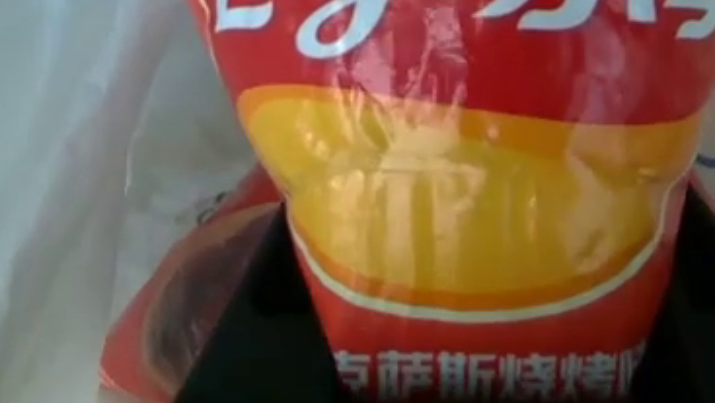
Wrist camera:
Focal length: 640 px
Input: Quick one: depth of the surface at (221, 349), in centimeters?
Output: 7.9 cm
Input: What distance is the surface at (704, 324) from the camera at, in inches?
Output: 2.9 in
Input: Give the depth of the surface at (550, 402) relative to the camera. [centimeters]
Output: 7.2 cm
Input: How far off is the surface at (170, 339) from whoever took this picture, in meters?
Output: 0.110 m
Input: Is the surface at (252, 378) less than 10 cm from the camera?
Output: yes
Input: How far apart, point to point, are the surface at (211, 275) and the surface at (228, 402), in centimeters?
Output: 3.8 cm
